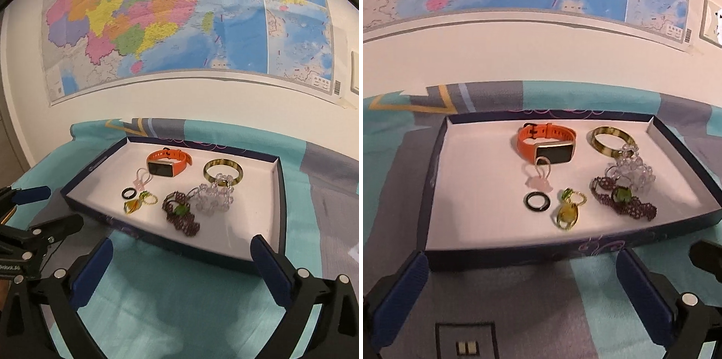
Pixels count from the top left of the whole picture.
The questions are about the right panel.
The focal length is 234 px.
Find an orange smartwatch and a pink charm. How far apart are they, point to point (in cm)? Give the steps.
Orange smartwatch: at (550, 143), depth: about 23.2 cm
Pink charm: at (544, 180), depth: about 21.8 cm
Gap in the image plane: about 3.8 cm
Depth gap = 23.2 - 21.8 = 1.4 cm
Total distance = sqrt(gap in the image plane^2 + depth gap^2) = sqrt(3.8^2 + 1.4^2) = 4.0 cm
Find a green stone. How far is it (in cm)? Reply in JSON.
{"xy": [624, 203], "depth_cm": 20.7}
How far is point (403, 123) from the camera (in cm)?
32.3
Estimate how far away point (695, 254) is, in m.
0.10
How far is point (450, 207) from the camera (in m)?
0.20
